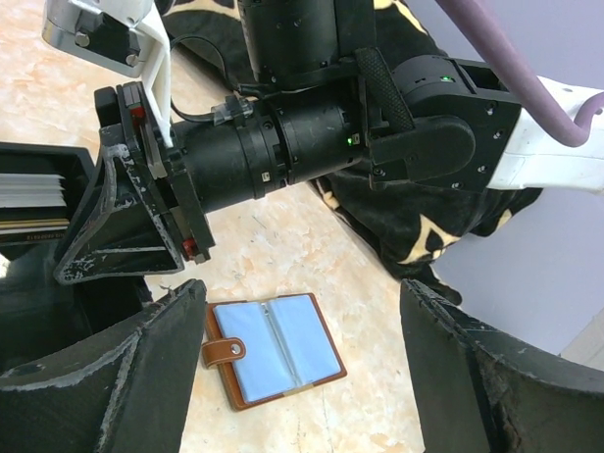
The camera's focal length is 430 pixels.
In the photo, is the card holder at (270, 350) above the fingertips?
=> No.
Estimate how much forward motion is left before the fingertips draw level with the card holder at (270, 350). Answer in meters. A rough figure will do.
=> Around 0.10 m.
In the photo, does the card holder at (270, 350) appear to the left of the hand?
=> Yes.
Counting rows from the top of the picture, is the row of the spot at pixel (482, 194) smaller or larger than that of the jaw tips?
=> Smaller.
